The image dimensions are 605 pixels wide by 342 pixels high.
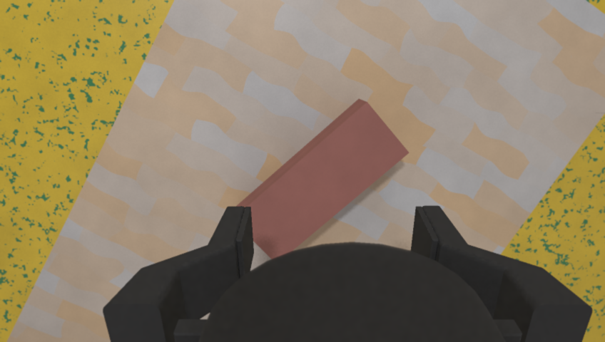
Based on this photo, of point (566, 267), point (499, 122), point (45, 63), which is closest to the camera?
point (45, 63)

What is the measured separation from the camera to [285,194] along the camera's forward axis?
25.1 centimetres

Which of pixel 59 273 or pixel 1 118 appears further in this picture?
pixel 59 273

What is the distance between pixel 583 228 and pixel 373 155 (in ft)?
0.576

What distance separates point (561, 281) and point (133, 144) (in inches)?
12.65

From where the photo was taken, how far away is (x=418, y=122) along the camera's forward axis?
0.272 metres

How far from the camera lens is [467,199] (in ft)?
0.943

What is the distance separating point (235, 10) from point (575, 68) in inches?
8.71

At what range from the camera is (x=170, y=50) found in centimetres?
25.2

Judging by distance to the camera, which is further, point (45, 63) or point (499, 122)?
point (499, 122)

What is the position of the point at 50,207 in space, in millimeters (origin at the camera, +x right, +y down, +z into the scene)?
(-167, 24, 273)

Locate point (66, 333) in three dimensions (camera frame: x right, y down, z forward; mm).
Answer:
(-168, 116, 295)

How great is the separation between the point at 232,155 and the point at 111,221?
9.3cm

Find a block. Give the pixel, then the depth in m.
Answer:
(322, 179), 0.250 m

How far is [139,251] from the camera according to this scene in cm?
28.3

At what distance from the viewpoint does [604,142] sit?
28.4cm

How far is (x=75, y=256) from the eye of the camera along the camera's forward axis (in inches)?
11.07

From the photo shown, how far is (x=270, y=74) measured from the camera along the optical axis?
259mm
